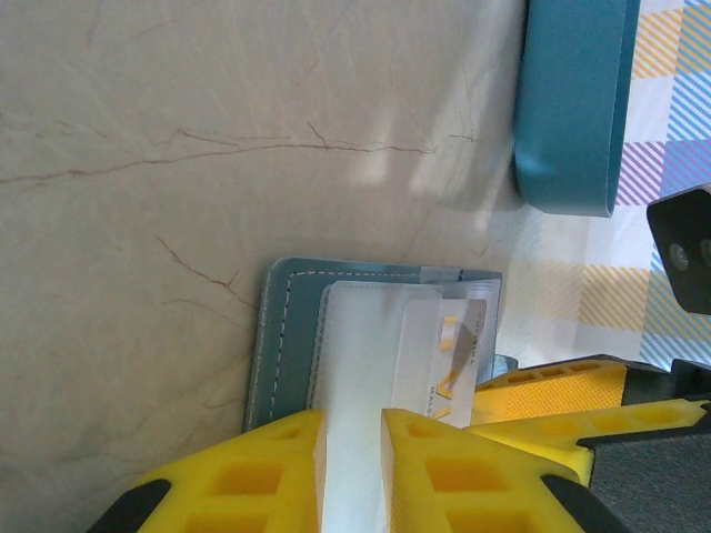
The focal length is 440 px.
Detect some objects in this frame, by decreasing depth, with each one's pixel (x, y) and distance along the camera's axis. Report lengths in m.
- checkered cloth: [586, 287], 0.642 m
- teal case: [574, 76], 0.195 m
- teal case: [292, 290], 0.086 m

